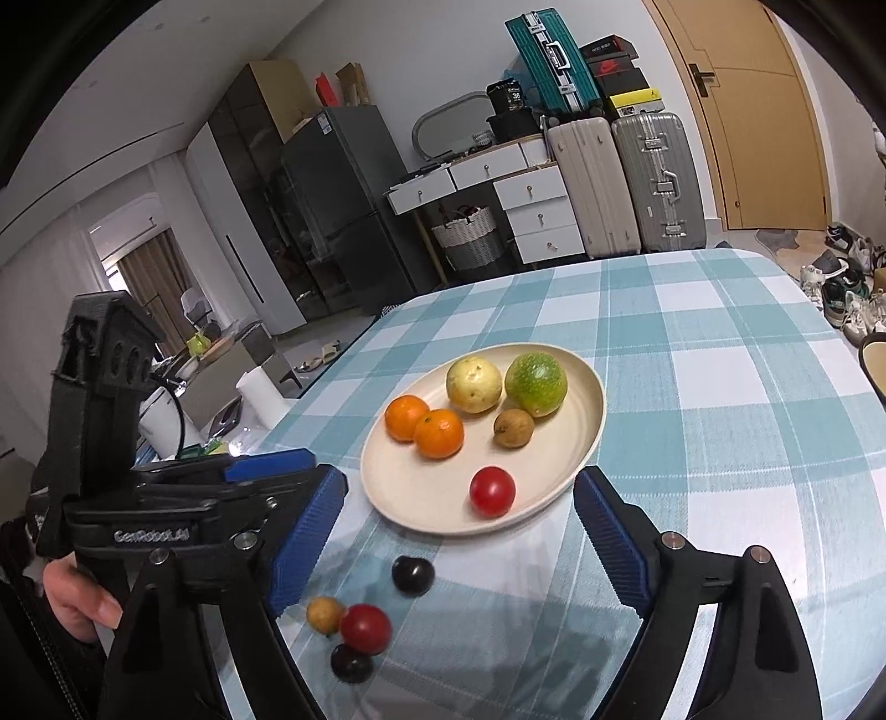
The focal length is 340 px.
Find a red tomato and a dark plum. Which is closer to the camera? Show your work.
Red tomato: pixel (491, 490), depth ≈ 19.5 cm
Dark plum: pixel (412, 574), depth ≈ 17.2 cm
Depths: 17.2 < 19.5
Closer to the camera: dark plum
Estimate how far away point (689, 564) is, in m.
0.060
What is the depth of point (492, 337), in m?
0.409
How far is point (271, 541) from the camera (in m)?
0.069
